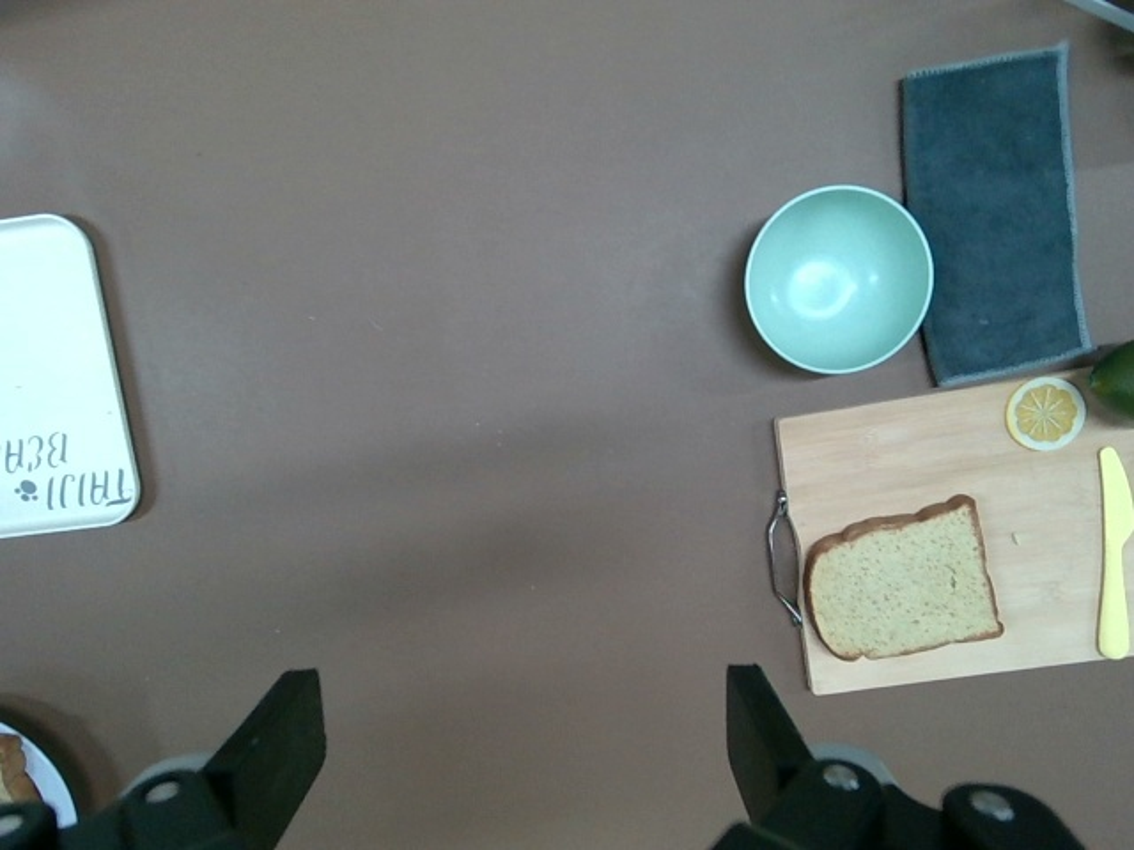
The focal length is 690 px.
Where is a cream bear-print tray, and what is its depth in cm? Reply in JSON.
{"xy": [68, 470], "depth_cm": 59.3}
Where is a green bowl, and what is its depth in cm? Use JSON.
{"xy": [840, 264], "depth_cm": 52.5}
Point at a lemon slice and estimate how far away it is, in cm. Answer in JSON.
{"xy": [1046, 417], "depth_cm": 52.8}
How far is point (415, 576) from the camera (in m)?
0.588
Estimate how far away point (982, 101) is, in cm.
51.5
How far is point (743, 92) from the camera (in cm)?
52.8
